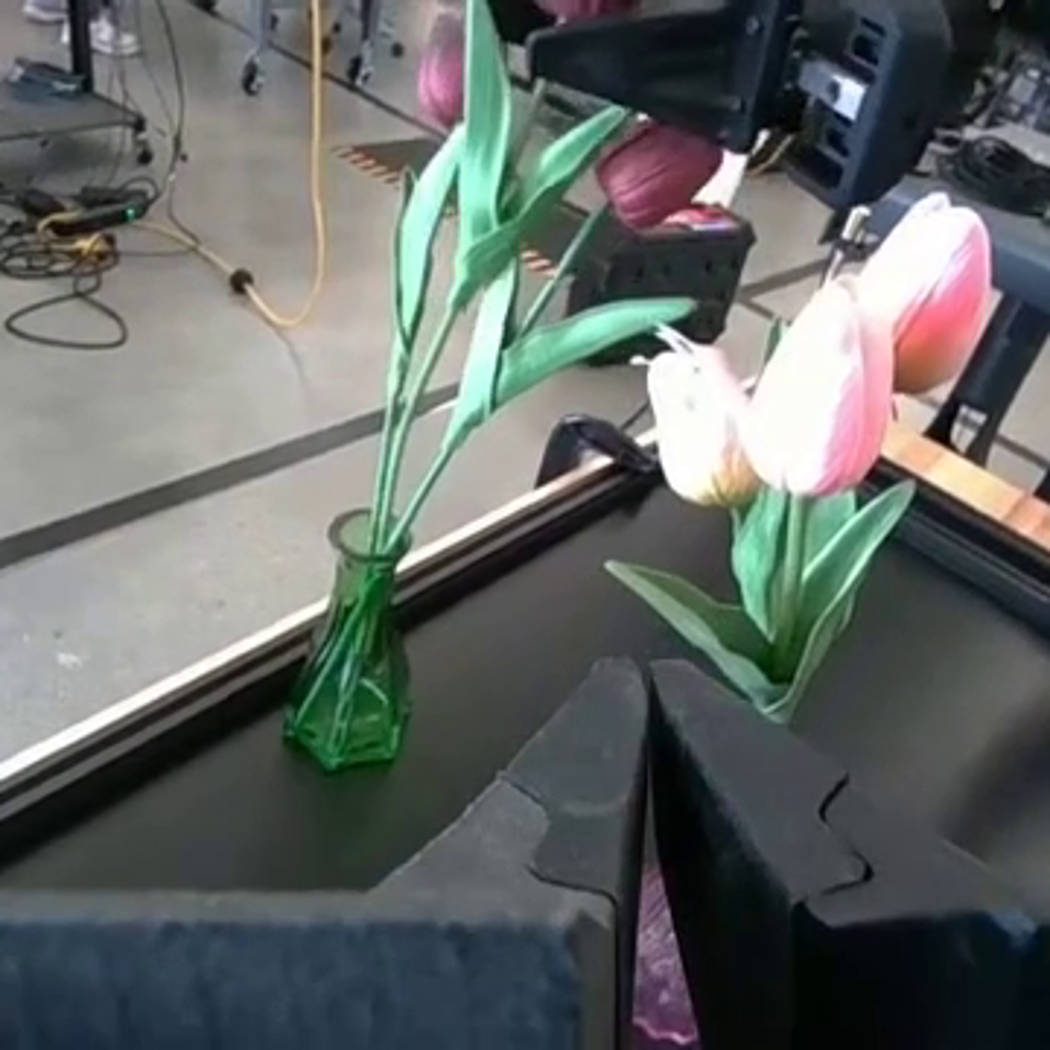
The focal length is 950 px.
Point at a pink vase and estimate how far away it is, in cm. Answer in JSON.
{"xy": [660, 993], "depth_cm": 37.5}
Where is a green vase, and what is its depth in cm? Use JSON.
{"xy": [351, 713], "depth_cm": 46.1}
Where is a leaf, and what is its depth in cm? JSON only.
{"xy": [707, 622], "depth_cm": 23.9}
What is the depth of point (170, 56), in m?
3.763
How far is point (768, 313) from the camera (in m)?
3.147
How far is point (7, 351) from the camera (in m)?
2.110
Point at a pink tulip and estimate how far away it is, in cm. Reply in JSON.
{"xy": [818, 421], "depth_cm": 19.6}
